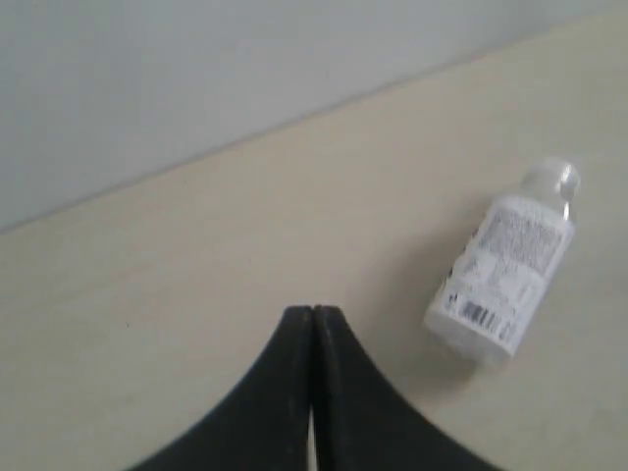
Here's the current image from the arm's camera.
Prompt: I wonder if the spot at (235, 420) is further away from the camera than the spot at (413, 285). Answer yes or no.
Response: No

Prompt: I want the one farther from the camera, the spot at (301, 38) or the spot at (480, 278).
Response: The spot at (301, 38) sits farther back.

Prompt: Is the spot at (523, 343) nearer to the camera than the spot at (227, 197), or the other way round?
Response: The spot at (523, 343), it seems.

Prompt: From this vantage point, how far off is the spot at (566, 150)?
Response: Somewhere near 44.2 centimetres.

Prompt: Taking depth into account, what's the distance between the spot at (235, 420) and the spot at (413, 285)?
Response: Close to 34.6 centimetres.

Prompt: Let me check the distance from the spot at (566, 150) to the spot at (301, 38).
Response: roughly 25.8 centimetres

